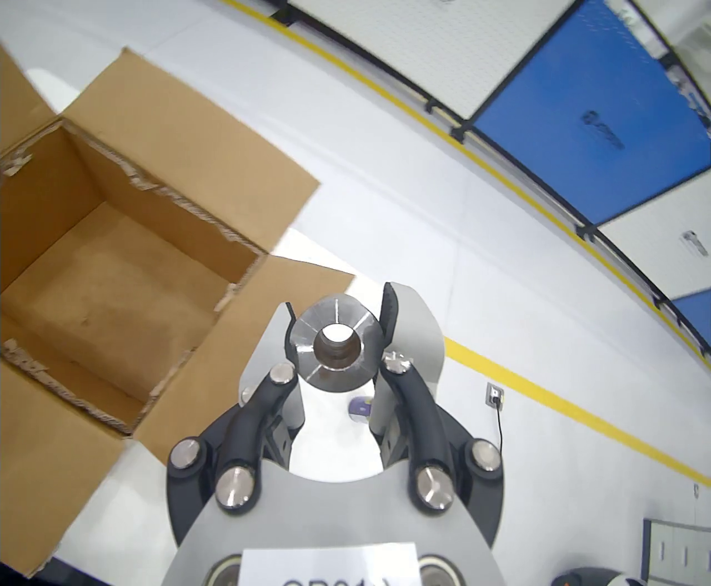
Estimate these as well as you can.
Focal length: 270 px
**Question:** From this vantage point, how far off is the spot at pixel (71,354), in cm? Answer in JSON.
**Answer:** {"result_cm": 33}

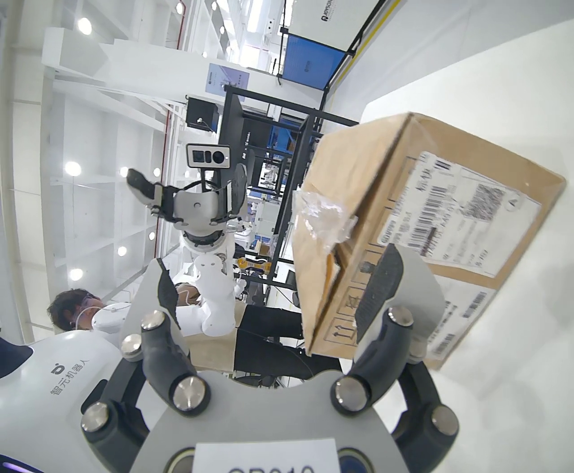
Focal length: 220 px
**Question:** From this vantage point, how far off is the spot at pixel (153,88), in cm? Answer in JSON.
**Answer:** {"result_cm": 310}

